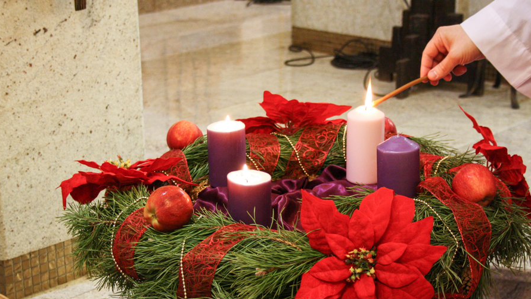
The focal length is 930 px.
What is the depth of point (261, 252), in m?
1.361
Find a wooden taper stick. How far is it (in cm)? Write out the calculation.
Pixel: (398, 91)
Edges: (372, 105), (427, 76)
Apparent span = sqrt((427 - 372)**2 + (105 - 76)**2) = 62 px
Real span ~ 10.5 cm
Depth = focal length * real span / apparent span = 930 * 10.5 / 62 = 157.5 cm
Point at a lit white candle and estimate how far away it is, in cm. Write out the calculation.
Pixel: (364, 141)
Edges: (359, 183), (369, 84)
Apparent span = sqrt((369 - 359)**2 + (183 - 84)**2) = 100 px
Real span ~ 16.8 cm
Depth = focal length * real span / apparent span = 930 * 16.8 / 100 = 156.2 cm
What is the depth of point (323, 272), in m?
1.323
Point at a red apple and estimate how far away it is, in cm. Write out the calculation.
Pixel: (168, 208)
Edges: (145, 219), (189, 198)
Apparent span = sqrt((189 - 145)**2 + (219 - 198)**2) = 49 px
Real span ~ 7.5 cm
Depth = focal length * real span / apparent span = 930 * 7.5 / 49 = 142.3 cm
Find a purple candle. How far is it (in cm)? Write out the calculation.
Pixel: (225, 150)
Edges: (219, 186), (228, 116)
Apparent span = sqrt((228 - 219)**2 + (186 - 116)**2) = 71 px
Real span ~ 12.0 cm
Depth = focal length * real span / apparent span = 930 * 12.0 / 71 = 157.2 cm
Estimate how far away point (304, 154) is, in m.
1.698
